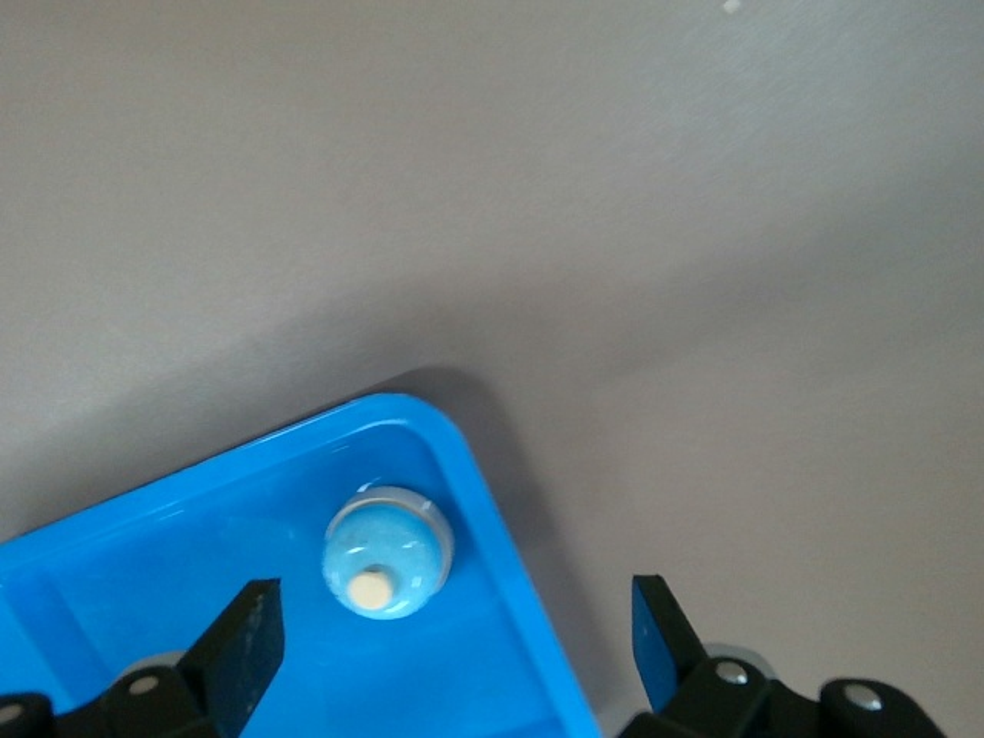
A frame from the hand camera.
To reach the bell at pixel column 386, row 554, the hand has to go left.
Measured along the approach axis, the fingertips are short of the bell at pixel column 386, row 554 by 109 mm.
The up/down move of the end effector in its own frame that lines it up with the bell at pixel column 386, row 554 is 38 mm down.
